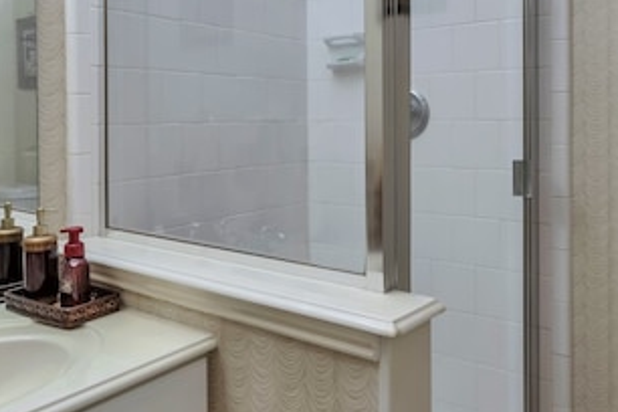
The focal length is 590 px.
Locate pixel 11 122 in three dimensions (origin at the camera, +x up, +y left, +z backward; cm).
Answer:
(20, 69, -136)

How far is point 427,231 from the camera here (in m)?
1.53

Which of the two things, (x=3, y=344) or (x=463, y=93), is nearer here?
(x=3, y=344)

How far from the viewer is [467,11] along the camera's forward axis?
164 cm

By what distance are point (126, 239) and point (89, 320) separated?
26 cm

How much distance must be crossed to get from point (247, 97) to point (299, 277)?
0.72 meters

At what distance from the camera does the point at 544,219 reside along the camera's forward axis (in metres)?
1.67

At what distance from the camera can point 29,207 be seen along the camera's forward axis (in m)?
1.44

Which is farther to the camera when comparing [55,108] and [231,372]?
[55,108]

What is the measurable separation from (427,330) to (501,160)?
79 cm

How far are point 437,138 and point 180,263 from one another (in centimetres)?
79

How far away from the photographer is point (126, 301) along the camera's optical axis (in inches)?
52.0

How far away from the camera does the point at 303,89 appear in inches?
70.2

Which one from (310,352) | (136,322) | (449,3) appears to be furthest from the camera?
(449,3)

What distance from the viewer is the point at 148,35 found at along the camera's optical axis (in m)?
1.47

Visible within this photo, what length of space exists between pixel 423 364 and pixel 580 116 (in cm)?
91

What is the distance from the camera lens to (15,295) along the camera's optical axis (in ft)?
4.16

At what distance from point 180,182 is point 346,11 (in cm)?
61

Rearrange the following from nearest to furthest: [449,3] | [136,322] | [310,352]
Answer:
[310,352] < [136,322] < [449,3]

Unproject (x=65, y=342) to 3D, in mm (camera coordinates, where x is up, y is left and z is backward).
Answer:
(-245, 452, -1153)

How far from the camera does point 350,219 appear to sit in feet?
3.99

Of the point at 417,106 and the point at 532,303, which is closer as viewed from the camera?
the point at 417,106

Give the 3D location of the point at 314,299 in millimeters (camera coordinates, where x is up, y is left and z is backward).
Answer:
(-151, -9, -1021)
